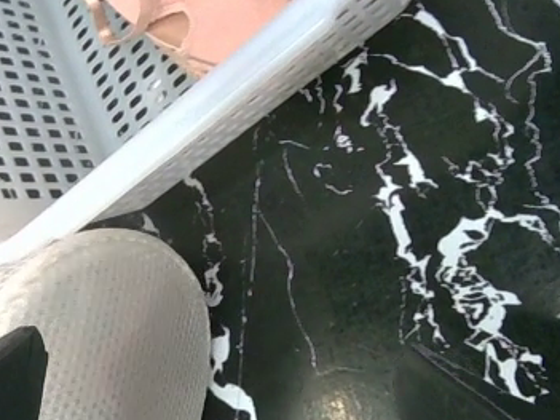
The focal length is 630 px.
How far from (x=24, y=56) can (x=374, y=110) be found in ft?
0.70

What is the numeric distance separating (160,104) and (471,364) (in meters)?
0.22

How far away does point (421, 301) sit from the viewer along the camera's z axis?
287mm

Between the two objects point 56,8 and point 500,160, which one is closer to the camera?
point 500,160

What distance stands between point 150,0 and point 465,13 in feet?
0.49

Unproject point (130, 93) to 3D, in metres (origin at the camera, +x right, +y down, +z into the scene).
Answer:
(-0.091, -0.070, 0.378)

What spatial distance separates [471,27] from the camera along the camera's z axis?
29.4 centimetres

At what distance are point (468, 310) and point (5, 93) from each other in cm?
27.0

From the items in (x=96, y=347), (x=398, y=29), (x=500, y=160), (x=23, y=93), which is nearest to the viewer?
(x=96, y=347)

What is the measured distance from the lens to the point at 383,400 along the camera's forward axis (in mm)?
289

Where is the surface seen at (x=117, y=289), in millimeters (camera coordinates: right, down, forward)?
(-67, 33, 252)

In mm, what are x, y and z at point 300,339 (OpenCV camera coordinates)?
(10, 65, 311)

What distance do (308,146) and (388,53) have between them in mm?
57

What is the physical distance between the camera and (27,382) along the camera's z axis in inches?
5.12

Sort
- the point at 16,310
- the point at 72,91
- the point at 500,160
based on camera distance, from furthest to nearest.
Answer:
1. the point at 72,91
2. the point at 500,160
3. the point at 16,310

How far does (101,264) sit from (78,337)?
0.101 feet

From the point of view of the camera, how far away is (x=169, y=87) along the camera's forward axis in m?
0.36

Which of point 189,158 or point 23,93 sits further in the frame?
point 23,93

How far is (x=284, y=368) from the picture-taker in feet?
1.03

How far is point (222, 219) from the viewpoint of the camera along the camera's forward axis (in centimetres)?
34.1

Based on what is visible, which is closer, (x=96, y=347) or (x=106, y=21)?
(x=96, y=347)

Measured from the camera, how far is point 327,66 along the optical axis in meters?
0.31

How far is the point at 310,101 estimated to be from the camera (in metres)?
0.33
